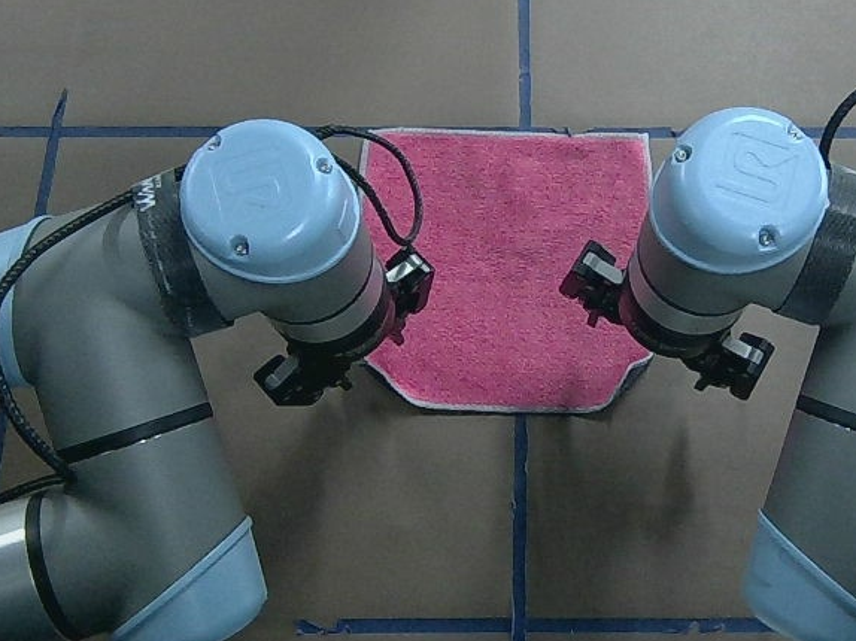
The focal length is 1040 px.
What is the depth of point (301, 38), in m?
0.932
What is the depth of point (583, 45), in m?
0.931
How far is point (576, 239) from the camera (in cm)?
85.8
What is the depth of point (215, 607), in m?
0.493
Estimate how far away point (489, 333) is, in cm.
83.0
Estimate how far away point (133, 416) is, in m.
0.489
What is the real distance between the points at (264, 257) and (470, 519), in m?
0.372
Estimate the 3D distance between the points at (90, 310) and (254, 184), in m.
0.098
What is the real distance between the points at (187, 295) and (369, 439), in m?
0.330
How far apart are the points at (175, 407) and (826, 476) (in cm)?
31.1
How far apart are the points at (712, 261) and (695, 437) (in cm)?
34.6
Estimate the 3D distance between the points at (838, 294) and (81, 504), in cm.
37.0
